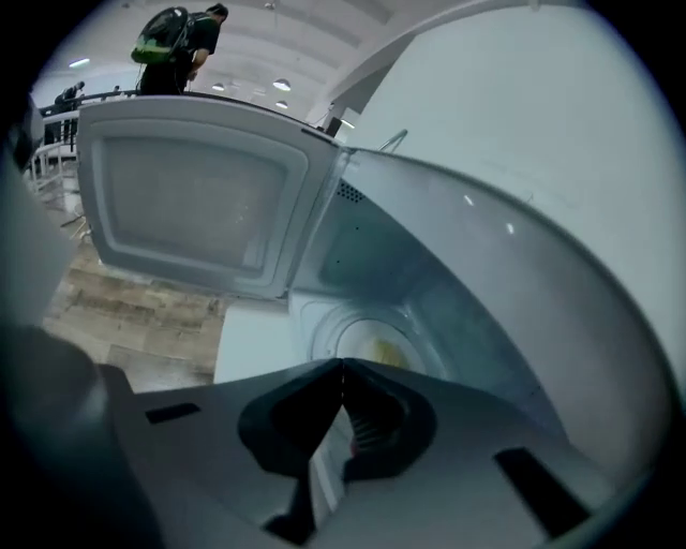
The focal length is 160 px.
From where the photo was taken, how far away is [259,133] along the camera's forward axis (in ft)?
0.365

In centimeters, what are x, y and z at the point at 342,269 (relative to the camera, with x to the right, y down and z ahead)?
(-0.3, -1.0, 26.2)

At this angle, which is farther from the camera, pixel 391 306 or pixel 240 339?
pixel 391 306

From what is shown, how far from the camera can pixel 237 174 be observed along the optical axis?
134 mm

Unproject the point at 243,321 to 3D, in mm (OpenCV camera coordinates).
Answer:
(-153, 69, 221)

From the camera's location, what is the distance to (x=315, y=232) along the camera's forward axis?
191 millimetres

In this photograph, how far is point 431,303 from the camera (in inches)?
12.44

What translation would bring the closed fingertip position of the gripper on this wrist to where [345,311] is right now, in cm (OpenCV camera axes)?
(1.0, 0.4, 15.3)

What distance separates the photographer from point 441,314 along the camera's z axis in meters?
0.294

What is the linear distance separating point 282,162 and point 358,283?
22.1 centimetres

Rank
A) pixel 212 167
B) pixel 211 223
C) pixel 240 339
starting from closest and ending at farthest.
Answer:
pixel 212 167
pixel 211 223
pixel 240 339

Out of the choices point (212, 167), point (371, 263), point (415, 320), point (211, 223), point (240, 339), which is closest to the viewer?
point (212, 167)

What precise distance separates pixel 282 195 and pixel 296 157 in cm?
4.3

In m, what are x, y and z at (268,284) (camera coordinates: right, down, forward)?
(-0.117, 0.013, 0.237)

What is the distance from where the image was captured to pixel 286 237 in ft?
0.634

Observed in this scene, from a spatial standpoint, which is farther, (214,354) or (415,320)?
(214,354)

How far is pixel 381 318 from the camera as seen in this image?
0.939ft

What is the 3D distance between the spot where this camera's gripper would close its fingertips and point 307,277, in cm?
15.0

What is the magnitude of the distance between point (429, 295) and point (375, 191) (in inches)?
11.42

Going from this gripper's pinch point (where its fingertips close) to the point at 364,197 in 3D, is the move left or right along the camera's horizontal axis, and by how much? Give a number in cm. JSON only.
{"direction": "right", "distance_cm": 3.1}

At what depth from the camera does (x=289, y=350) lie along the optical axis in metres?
0.218

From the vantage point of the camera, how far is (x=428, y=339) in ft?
0.958

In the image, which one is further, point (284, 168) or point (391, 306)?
point (391, 306)

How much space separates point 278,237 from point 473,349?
35.8cm

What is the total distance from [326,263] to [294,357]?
0.145m

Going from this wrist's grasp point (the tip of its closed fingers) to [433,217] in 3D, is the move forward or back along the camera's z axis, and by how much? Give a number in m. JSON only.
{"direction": "back", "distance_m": 0.042}

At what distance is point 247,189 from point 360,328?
0.768 ft
